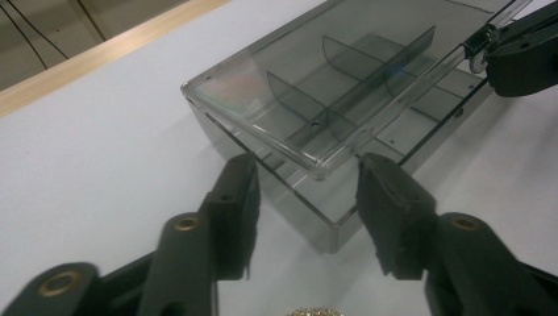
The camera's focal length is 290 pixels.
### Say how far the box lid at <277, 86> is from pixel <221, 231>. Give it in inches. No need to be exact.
6 inches

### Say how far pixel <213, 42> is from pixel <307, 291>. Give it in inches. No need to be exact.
10 inches

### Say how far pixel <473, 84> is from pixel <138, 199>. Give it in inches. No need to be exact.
10 inches

